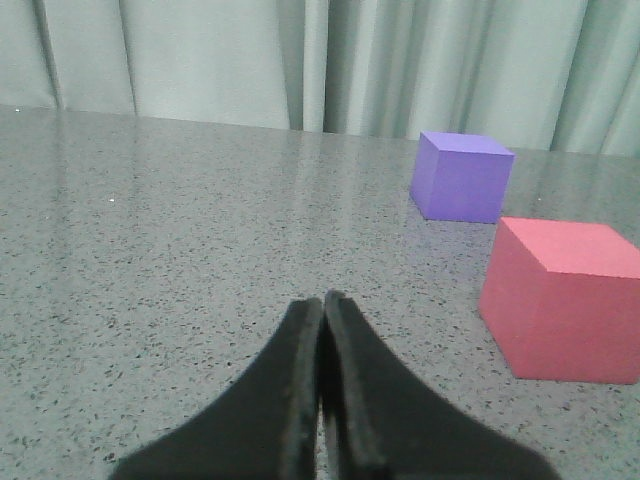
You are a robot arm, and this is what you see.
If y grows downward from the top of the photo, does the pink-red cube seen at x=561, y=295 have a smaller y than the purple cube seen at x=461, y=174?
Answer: no
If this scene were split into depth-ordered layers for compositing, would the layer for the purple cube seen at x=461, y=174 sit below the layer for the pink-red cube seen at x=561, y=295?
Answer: yes
